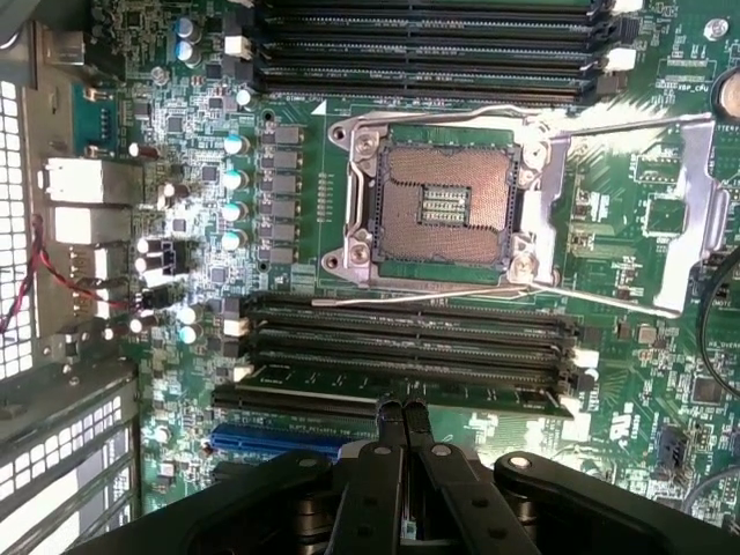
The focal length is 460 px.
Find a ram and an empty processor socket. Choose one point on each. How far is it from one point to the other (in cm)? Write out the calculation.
Ram: pixel (485, 393), depth ~ 19.5 cm
Empty processor socket: pixel (445, 207), depth ~ 19.5 cm
Offset across the image ~ 8.1 cm
Depth offset = 19.5 - 19.5 = 0.0 cm
Total distance = sqrt(offset across the image**2 + depth offset**2) = sqrt(8.1**2 + 0.0**2) = 8.1 cm
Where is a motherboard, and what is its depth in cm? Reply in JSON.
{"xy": [648, 207], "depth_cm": 18.7}
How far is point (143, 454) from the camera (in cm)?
23.0
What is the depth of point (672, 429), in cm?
19.9
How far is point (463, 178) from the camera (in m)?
0.191
